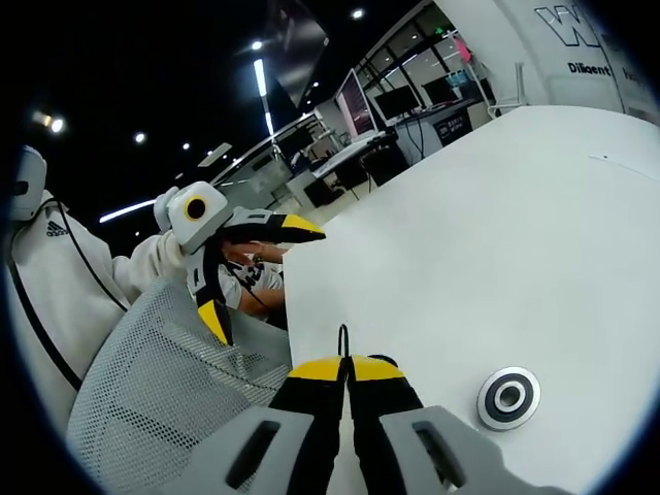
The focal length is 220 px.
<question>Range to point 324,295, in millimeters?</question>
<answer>299 mm</answer>
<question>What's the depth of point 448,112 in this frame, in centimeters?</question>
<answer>156 cm</answer>
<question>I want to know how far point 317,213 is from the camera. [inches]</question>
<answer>148 in</answer>
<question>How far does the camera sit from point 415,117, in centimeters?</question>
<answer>186 cm</answer>
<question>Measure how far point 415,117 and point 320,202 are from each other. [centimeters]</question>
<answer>241 cm</answer>
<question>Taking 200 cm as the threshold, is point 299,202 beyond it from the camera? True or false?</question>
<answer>true</answer>
